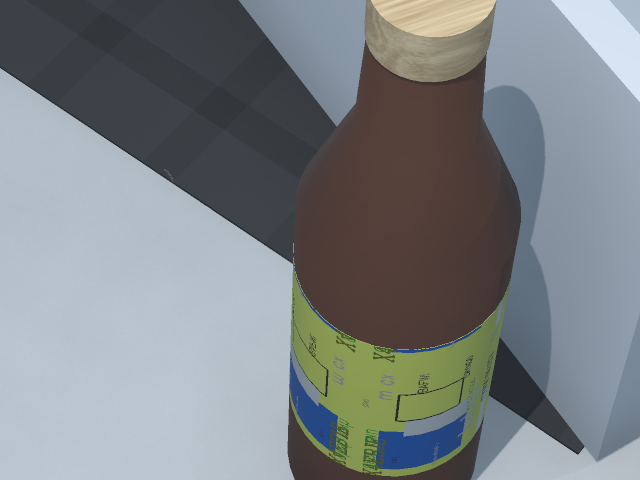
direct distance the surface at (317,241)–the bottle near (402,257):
2.5 centimeters.
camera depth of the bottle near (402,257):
56.2 centimeters.
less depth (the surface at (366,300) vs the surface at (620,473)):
The surface at (366,300).
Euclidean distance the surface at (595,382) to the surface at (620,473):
4.2 centimeters.
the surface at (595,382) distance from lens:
67.4 centimeters.
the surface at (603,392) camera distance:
67.2 centimeters.
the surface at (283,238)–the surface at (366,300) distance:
17.2 centimeters.
